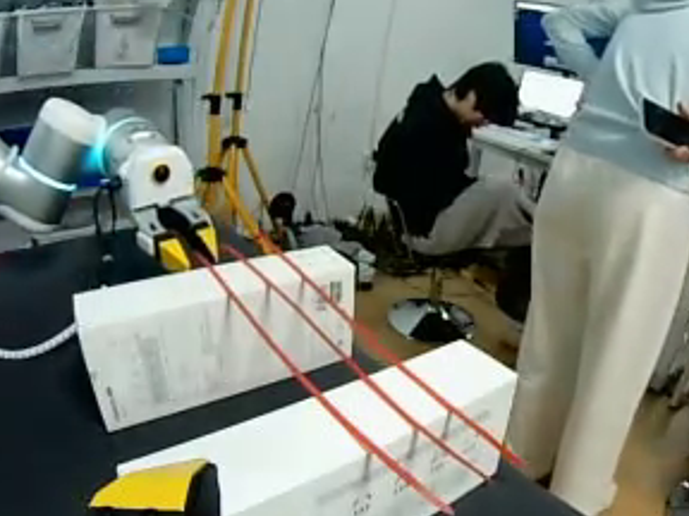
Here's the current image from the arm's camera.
For this photo, is the spot at pixel [525, 132] or the spot at pixel [106, 137] closer to the camera?
The spot at pixel [106, 137].
What is the distance between the camera and the spot at pixel [144, 462]? [centimeters]
Approx. 25.9 cm.
At what distance from the camera does the spot at pixel [94, 321] appear? [centimeters]
Approx. 38.5 cm.
How much distance separates the camera from the spot at pixel [130, 292]? [centimeters]
Approx. 43.0 cm.
Seen from the camera, which is farther off, the spot at pixel [625, 459] or the spot at pixel [276, 216]?
The spot at pixel [276, 216].
How far are the spot at pixel [525, 132] and the spot at pixel [130, 292] from each other? [centimeters]
Approx. 225.2 cm.
